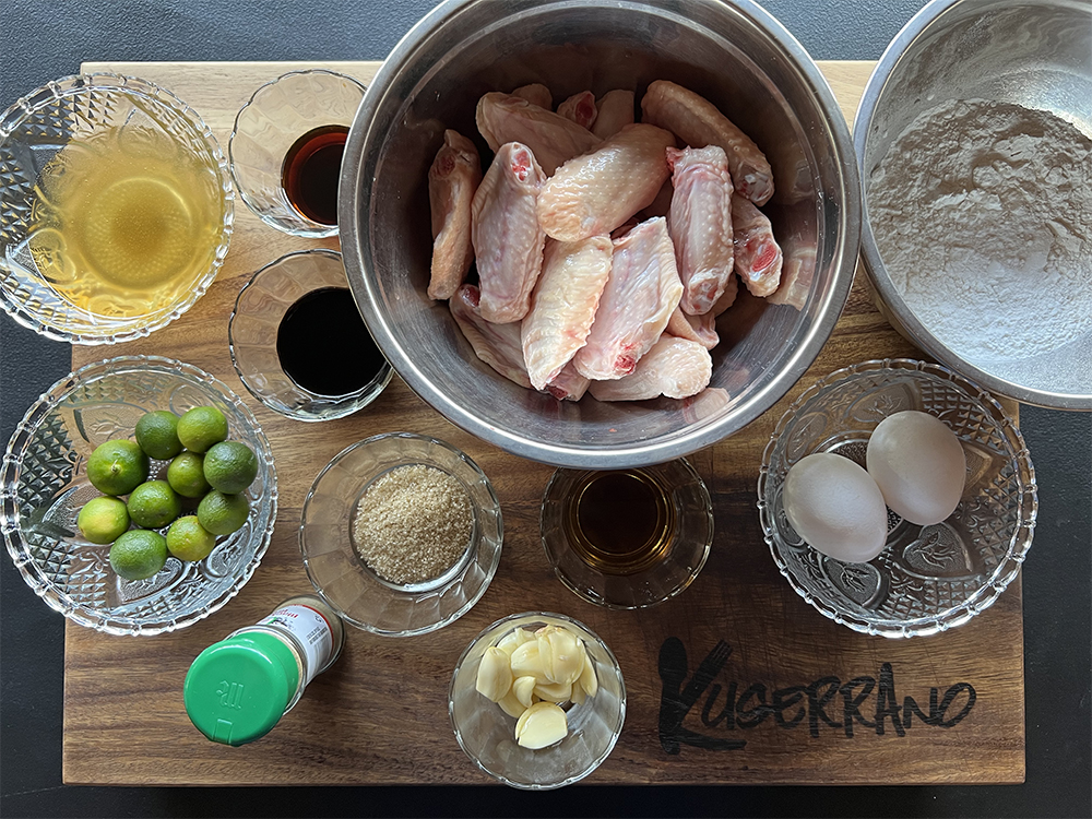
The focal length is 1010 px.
Q1. Now find how far the spice shaker at (261,671) is from the wooden cutting board at (417,672). Measure in m. Answer in a sentence.
A1. The distance from the wooden cutting board at (417,672) to the spice shaker at (261,671) is 0.100 m.

Q2. Is the glass bowl at (911,553) at a shallower depth than the spice shaker? Write 1 for yes and 0 for no.
A2. 0

Q3. So how far away from us is the spot at pixel (157,490) in this picture in m? Answer in a sentence.
A3. The z-distance from the camera to the spot at pixel (157,490) is 0.481 m.

